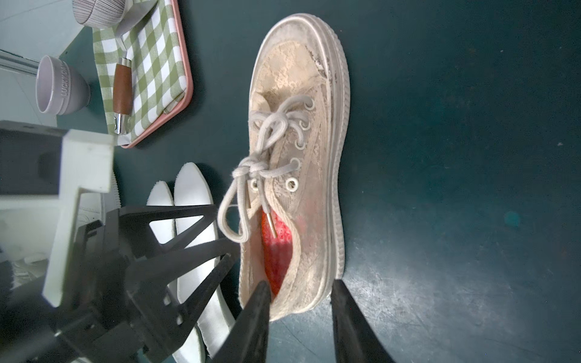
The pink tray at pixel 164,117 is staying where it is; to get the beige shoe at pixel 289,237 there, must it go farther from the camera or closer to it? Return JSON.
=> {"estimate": "farther"}
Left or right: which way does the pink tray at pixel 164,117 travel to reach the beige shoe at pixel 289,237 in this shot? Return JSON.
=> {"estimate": "right"}
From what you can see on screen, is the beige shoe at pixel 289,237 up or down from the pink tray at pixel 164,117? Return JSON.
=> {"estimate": "down"}
